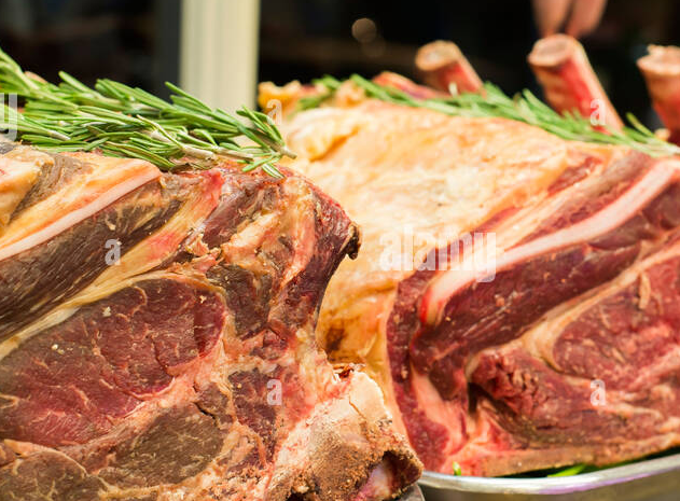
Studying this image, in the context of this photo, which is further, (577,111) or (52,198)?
(577,111)

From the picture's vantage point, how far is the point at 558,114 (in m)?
2.20

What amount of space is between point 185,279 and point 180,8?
303 cm

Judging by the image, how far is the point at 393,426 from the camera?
1.45 metres

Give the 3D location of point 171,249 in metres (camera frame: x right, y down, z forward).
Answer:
(-0.16, 0.00, 1.28)

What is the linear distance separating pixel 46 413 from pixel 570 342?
2.51ft

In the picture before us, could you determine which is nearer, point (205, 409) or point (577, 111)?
point (205, 409)

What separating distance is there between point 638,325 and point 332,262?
553 mm

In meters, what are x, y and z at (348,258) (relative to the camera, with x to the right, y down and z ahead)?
(0.01, 0.01, 1.58)

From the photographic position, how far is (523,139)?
186 centimetres

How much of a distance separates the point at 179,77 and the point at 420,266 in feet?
8.94

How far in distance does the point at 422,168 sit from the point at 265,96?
47 centimetres

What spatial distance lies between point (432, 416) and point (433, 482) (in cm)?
13

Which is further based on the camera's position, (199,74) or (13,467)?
(199,74)

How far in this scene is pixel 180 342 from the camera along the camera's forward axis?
131cm

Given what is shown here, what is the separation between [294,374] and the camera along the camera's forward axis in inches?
55.4

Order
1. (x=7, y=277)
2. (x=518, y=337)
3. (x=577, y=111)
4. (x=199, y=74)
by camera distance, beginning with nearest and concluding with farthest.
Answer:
(x=7, y=277), (x=518, y=337), (x=577, y=111), (x=199, y=74)

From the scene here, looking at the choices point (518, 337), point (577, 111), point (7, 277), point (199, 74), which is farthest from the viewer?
point (199, 74)

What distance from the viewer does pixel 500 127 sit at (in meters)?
1.91

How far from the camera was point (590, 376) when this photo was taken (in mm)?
1738

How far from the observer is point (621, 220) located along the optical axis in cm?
174

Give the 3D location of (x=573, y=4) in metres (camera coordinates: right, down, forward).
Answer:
(0.50, -0.53, 2.84)

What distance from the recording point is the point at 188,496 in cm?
131
